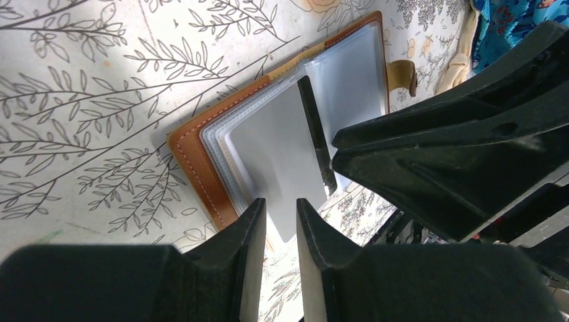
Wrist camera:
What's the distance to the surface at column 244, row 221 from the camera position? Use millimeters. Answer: That's 106 mm.
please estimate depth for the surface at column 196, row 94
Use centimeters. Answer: I'd say 12.4 cm.
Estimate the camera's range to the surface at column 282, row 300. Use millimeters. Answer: That's 213 mm.
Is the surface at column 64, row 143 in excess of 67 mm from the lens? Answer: Yes
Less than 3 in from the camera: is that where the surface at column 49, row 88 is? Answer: No
